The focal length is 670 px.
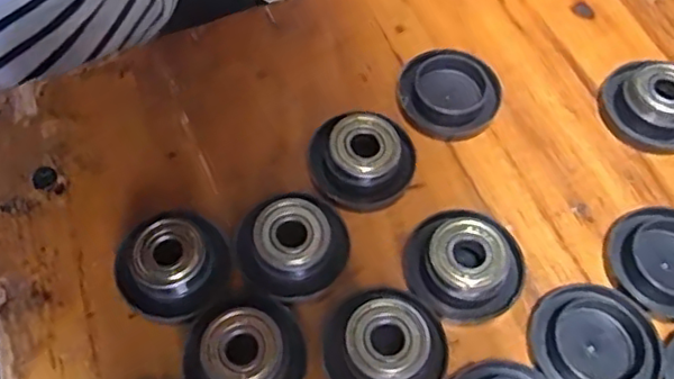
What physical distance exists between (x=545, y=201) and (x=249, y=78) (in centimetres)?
10.4

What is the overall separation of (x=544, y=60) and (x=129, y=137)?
143 mm

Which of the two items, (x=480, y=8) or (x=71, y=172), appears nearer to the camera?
(x=71, y=172)

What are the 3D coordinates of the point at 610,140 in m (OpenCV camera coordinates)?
(0.086, -0.016, 0.220)

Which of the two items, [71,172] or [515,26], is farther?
[515,26]

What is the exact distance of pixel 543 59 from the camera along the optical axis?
0.235 meters

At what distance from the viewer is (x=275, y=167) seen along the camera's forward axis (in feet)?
0.690

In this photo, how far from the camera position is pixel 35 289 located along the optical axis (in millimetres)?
188

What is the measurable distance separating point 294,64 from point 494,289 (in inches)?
3.96

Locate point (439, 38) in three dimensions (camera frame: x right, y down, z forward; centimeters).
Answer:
(3.5, -5.3, 23.7)

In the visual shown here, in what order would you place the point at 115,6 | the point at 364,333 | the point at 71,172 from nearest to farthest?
the point at 364,333 → the point at 71,172 → the point at 115,6

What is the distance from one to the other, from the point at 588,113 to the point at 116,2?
21.5cm

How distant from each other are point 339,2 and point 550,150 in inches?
3.55

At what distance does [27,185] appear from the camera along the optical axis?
203 millimetres

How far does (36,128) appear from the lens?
21.2 centimetres

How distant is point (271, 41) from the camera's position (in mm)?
234

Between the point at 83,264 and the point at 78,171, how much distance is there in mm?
32

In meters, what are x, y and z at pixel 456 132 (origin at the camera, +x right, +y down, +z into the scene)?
(0.038, -0.019, 0.218)

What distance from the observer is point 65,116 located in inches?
8.51

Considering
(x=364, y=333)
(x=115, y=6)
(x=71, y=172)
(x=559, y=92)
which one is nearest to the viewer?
(x=364, y=333)

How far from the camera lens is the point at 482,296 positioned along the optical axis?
0.187m

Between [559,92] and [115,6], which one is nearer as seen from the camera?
[559,92]

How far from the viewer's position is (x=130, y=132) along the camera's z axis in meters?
0.214
